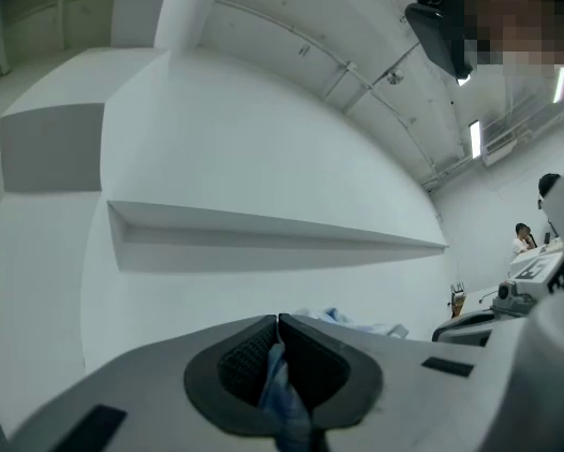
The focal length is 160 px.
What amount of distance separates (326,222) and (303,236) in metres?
0.141

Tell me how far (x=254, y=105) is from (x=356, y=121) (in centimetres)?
161.7

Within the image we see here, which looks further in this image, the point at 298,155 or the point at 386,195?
the point at 386,195

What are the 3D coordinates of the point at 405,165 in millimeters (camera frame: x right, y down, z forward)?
(2270, -1130, 2527)

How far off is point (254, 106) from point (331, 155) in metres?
0.509

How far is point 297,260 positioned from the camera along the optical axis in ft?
2.189

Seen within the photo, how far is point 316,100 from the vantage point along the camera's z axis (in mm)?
1391

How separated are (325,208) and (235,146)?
41.7 cm

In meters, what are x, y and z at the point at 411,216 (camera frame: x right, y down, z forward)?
(1.269, -0.113, 1.373)

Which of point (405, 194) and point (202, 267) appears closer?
point (202, 267)

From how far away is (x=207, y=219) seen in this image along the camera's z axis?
0.446 metres

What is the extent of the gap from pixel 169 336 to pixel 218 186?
45.5 cm

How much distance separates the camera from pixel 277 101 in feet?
2.989

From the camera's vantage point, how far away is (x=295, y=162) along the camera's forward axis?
2.236ft

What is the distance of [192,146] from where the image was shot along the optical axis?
1.468ft

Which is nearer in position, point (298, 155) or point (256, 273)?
point (256, 273)

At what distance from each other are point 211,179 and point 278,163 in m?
0.283

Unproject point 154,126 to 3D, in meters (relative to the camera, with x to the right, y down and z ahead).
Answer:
(-0.411, -0.340, 0.404)

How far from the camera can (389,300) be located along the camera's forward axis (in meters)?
0.938

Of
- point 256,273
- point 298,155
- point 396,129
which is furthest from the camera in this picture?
point 396,129

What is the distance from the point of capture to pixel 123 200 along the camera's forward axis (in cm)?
28.6

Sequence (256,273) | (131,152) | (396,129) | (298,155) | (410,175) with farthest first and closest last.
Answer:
(410,175), (396,129), (298,155), (256,273), (131,152)

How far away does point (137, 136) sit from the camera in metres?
0.358
